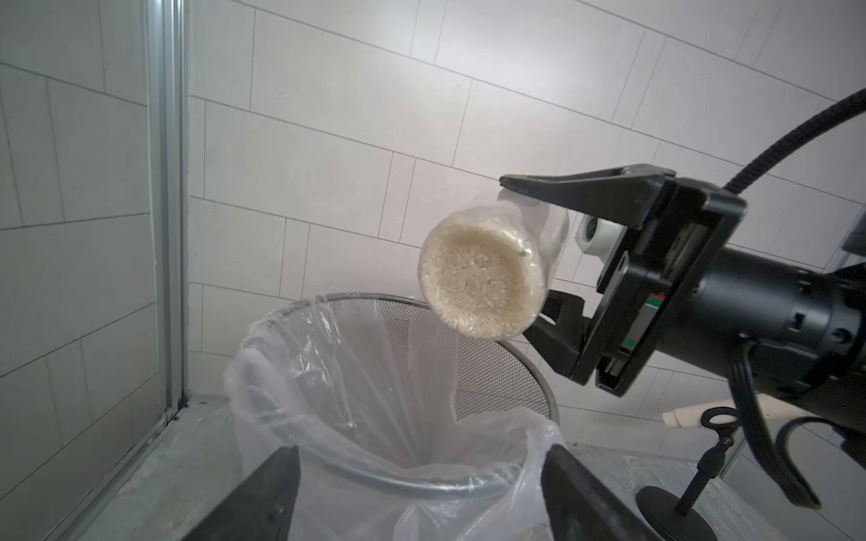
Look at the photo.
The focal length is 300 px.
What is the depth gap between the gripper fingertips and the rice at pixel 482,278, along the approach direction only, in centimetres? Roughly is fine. 6 cm or so.
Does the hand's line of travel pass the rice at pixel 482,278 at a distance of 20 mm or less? no
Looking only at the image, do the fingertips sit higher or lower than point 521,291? The fingertips are lower in the image.
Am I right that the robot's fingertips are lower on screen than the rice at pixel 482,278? Yes.
